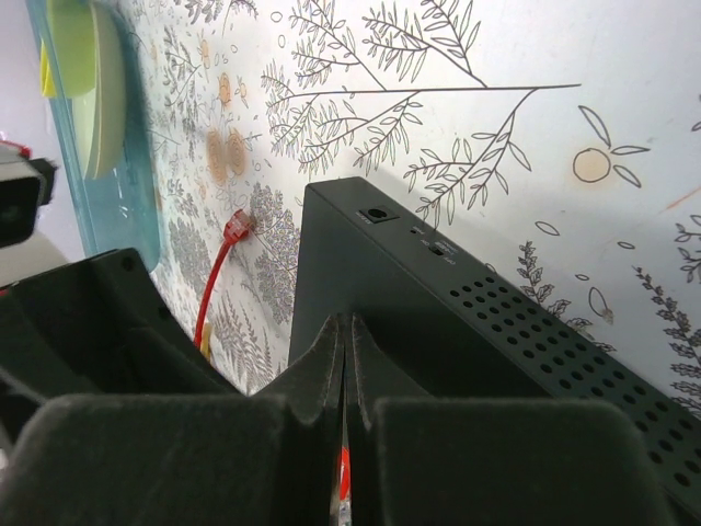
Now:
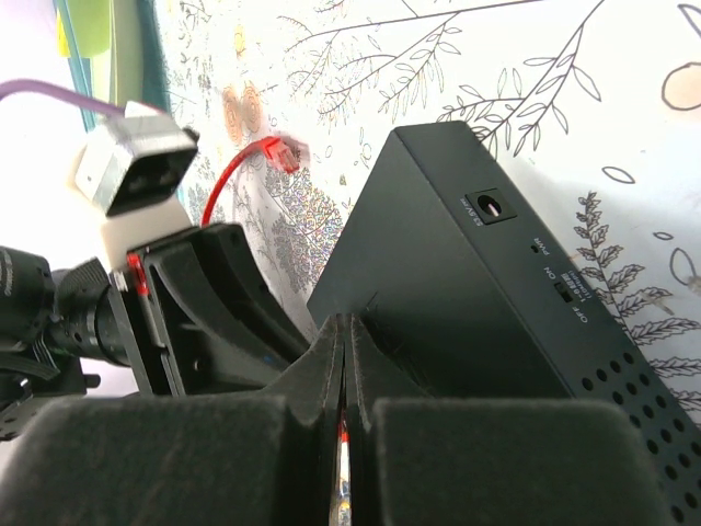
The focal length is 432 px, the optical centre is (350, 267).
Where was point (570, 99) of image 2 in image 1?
[508, 167]
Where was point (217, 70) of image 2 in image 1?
[202, 116]
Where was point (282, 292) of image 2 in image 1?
[264, 323]
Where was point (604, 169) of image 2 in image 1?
[536, 223]
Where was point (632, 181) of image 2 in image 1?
[557, 233]
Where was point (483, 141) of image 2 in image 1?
[443, 196]
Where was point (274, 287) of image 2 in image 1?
[257, 319]
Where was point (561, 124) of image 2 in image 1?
[502, 186]
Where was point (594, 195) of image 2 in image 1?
[530, 243]
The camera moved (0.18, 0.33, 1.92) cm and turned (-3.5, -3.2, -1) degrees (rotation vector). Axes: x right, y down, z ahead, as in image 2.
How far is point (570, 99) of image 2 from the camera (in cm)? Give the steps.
In image 1: (508, 167)
Lens distortion: small
With the camera's turn undone = (508, 167) rotated by (3.5, 3.2, 1) degrees = (541, 139)
Disparity in y = 139 − 99 = 40 px
Pixels from centre = 139 − 267 = -128 px
Depth = (focal length × move down − pixels from centre × move ahead) ÷ disparity = (432 × 0.33 − (-128) × 1.92) ÷ 40 = (142.56 − (-245.76)) ÷ 40 = 388.32 ÷ 40 = 9.7 cm
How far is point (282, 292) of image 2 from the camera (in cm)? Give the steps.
In image 1: (264, 323)
Lens distortion: small
With the camera's turn undone = (264, 323) rotated by (3.5, 3.2, 1) degrees = (289, 295)
Disparity in x = 289 − 282 = 7 px, too small to triangulate
Estimated depth ≈ 28.9 cm
